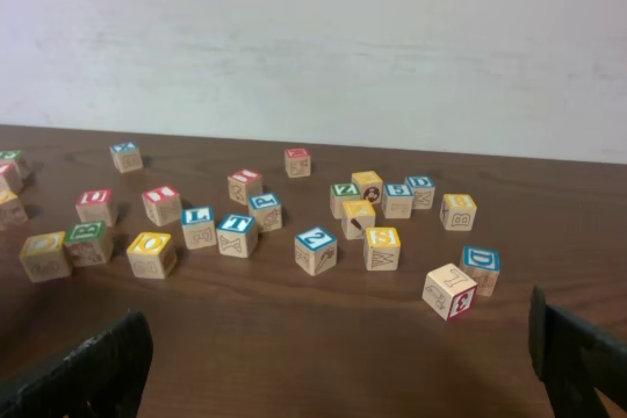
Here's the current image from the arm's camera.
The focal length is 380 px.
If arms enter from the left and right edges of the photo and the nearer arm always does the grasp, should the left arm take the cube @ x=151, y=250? yes
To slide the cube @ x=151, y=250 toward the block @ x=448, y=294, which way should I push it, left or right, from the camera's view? right
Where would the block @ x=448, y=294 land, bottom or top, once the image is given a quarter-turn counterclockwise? top
